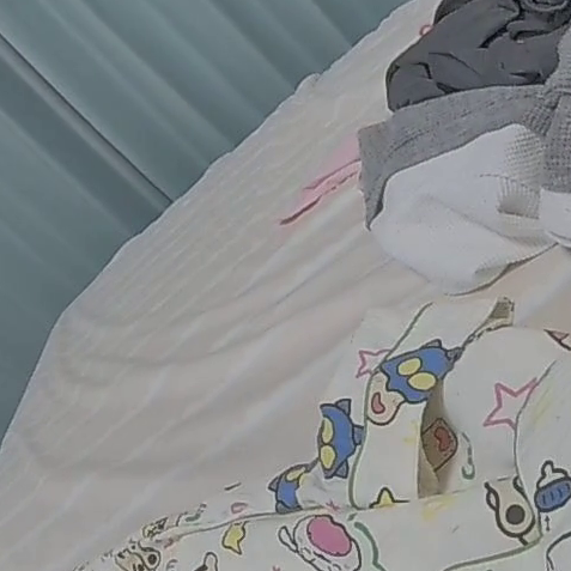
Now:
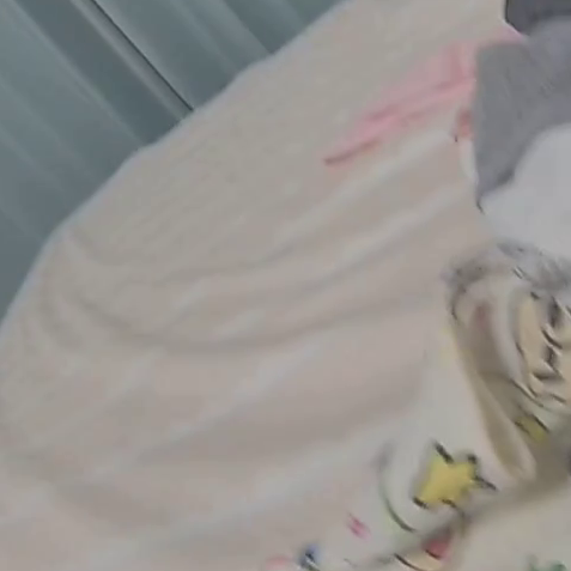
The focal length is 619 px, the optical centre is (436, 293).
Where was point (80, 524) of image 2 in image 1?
[125, 486]
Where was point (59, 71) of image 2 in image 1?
[52, 177]
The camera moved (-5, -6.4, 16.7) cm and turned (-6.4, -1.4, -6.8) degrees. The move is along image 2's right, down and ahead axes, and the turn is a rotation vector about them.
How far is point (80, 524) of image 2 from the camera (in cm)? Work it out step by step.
Same point in image 1: (125, 486)
Lens distortion: too large to triangulate
Depth: about 33.4 cm
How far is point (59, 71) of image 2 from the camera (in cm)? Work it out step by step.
Same point in image 1: (52, 177)
Lens distortion: too large to triangulate
Depth: about 112.4 cm
